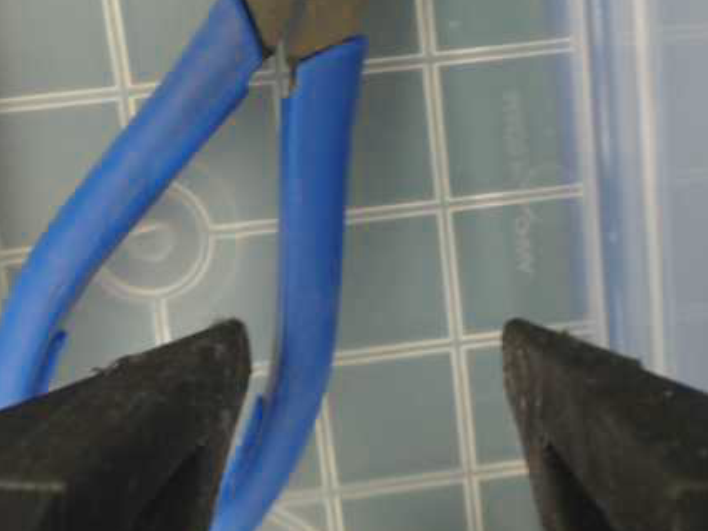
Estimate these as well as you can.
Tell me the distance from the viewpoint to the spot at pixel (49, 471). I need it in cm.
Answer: The spot at pixel (49, 471) appears at a camera distance of 9.1cm.
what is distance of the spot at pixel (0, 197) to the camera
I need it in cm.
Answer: The estimated depth of the spot at pixel (0, 197) from the camera is 18.6cm.
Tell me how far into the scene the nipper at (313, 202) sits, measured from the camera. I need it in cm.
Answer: The nipper at (313, 202) has a depth from the camera of 17.3cm.
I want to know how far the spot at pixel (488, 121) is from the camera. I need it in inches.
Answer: In this image, the depth of the spot at pixel (488, 121) is roughly 7.5in.
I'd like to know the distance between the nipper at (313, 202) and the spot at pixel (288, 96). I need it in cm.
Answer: The actual distance between the nipper at (313, 202) and the spot at pixel (288, 96) is close to 1.7cm.
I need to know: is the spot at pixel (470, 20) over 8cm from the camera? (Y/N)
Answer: Y
